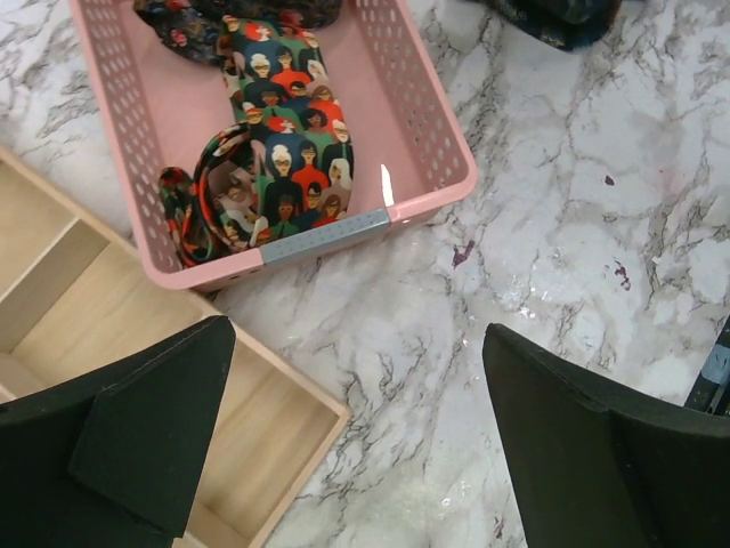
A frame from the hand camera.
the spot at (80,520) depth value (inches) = 3
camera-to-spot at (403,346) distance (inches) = 13
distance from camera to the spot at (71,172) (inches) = 14
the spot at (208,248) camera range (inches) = 12
